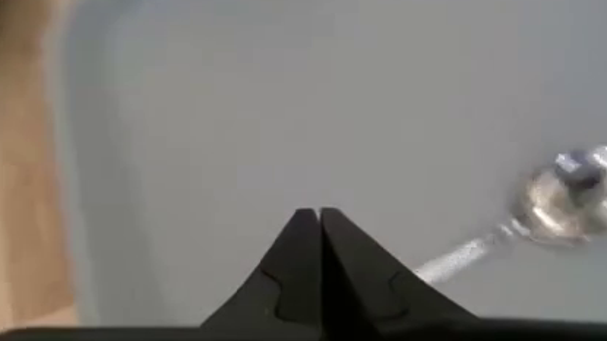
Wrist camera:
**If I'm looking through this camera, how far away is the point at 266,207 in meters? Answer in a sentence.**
Its depth is about 0.231m.

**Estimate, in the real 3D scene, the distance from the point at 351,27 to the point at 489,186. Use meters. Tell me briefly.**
Roughly 0.112m in a straight line.

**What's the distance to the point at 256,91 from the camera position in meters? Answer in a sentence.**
I'd say 0.254m.

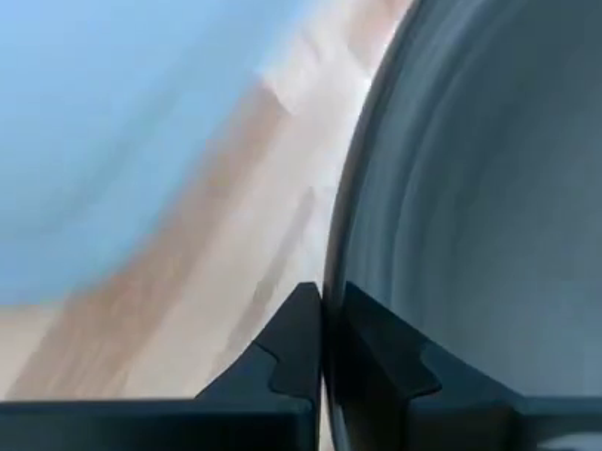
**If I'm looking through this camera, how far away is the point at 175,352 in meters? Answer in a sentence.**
Its depth is about 0.247m.

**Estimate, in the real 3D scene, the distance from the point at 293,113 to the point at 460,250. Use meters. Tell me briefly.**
Roughly 0.188m in a straight line.

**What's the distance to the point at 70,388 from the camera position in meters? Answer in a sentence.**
I'd say 0.210m.

